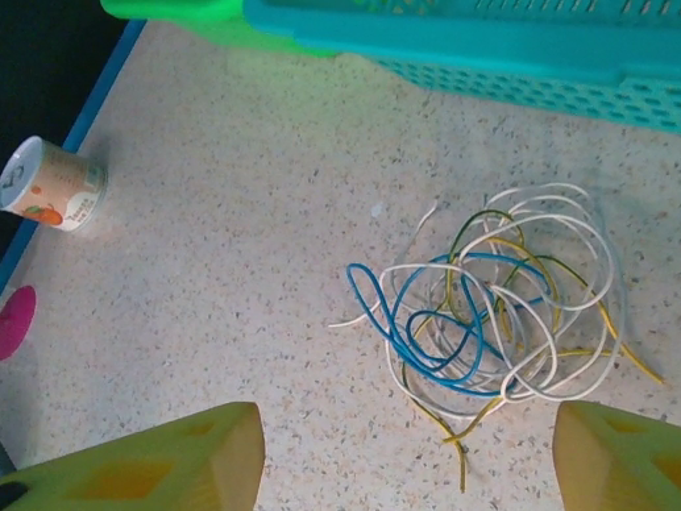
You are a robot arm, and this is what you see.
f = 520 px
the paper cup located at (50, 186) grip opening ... 9.1 centimetres
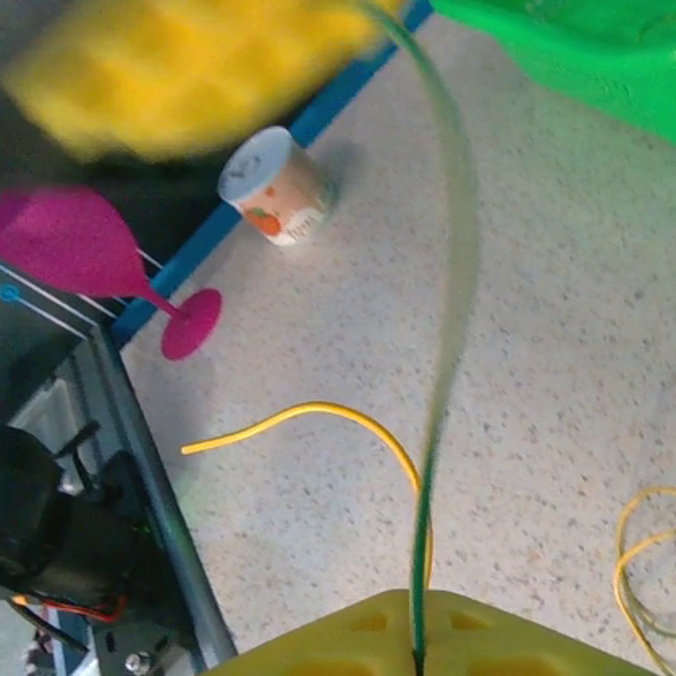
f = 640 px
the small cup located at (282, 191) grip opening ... 9.4 centimetres
